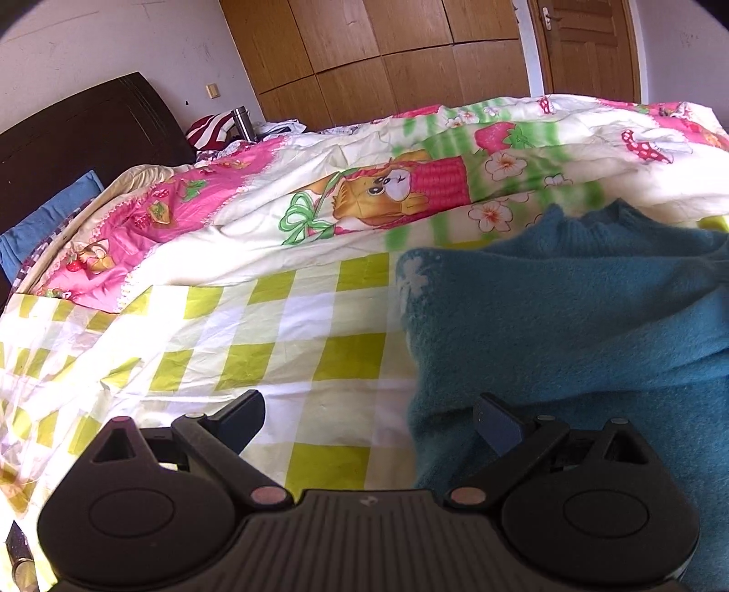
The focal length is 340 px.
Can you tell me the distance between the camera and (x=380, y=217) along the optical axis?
0.407 metres

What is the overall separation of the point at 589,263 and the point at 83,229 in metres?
0.853

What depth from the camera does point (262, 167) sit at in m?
0.819

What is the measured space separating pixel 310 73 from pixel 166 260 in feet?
5.793

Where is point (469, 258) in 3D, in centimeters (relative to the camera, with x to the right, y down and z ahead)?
(7.8, -4.5, 25.1)

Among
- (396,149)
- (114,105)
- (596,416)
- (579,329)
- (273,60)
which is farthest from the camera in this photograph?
(273,60)

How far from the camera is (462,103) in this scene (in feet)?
5.303

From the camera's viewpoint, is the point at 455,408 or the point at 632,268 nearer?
the point at 455,408

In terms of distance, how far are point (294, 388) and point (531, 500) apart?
0.738ft

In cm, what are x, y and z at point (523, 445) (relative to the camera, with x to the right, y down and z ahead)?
(4.1, 3.4, 7.8)

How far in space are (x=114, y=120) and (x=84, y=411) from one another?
995 millimetres

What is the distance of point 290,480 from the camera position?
0.201 metres

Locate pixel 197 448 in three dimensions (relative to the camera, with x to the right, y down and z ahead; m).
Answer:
(-0.044, 0.034, 0.075)

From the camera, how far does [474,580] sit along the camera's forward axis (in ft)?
0.125

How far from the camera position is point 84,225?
1.734 feet

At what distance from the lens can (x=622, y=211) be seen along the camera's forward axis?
26.9 centimetres

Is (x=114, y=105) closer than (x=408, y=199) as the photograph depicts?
No

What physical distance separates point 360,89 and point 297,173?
144.2 centimetres

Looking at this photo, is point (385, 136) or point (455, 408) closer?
point (455, 408)

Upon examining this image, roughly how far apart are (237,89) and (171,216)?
4.767 feet

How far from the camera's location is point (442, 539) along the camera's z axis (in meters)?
0.048

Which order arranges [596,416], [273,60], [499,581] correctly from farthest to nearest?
[273,60] → [596,416] → [499,581]

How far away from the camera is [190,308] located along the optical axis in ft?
1.295
